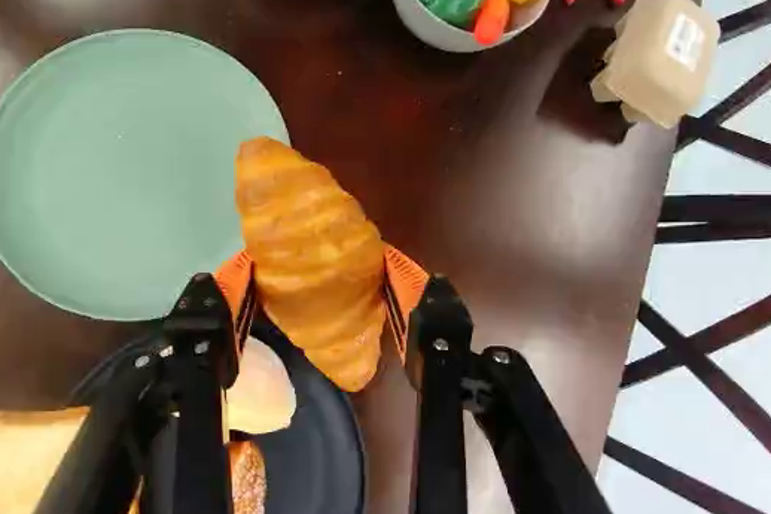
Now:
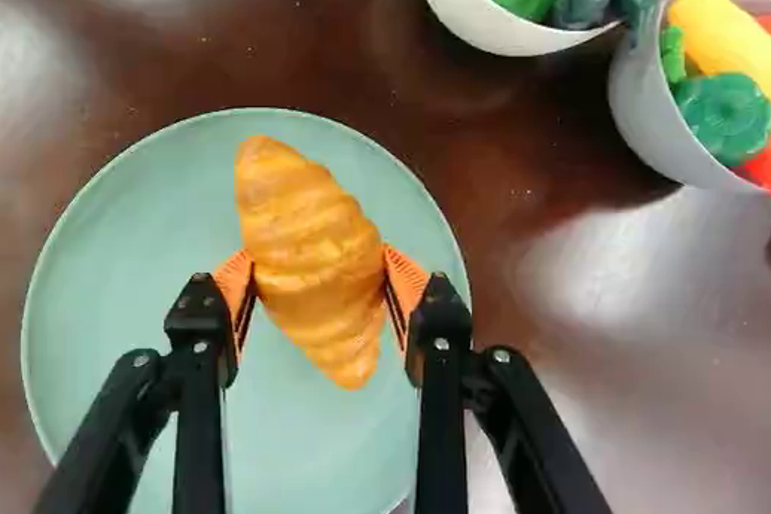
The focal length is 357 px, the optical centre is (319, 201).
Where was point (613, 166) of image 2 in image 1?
[406, 48]
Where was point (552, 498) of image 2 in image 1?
on the gripper
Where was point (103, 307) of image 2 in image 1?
[30, 172]
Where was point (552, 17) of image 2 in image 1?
out of view
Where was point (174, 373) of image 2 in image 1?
on the gripper
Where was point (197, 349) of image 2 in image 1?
on the gripper
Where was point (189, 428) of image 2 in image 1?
on the gripper
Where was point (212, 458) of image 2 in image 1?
on the gripper
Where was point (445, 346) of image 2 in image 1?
on the gripper
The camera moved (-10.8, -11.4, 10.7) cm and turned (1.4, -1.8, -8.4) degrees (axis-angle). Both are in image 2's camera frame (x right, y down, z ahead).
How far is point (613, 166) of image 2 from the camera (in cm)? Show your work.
Same point in image 1: (406, 48)
Lens distortion: small
Without the rotation = (406, 48) rotated by (-1.4, 1.8, 8.4) degrees = (438, 72)
Disparity in x = 438 - 613 = -175 px
Pixels from centre = 438 - 319 = 119 px
Depth = (focal length * move right - pixels from centre * move ahead) / disparity = (357 * (-10.8) - 119 * 10.7) / (-175) = (-3855.6 - 1273.3) / (-175) = -5128.9 / (-175) = 29.3 cm
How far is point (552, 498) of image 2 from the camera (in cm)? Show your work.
Same point in image 1: it moves with the camera, so can't triangulate
Estimated depth ≈ 8.2 cm
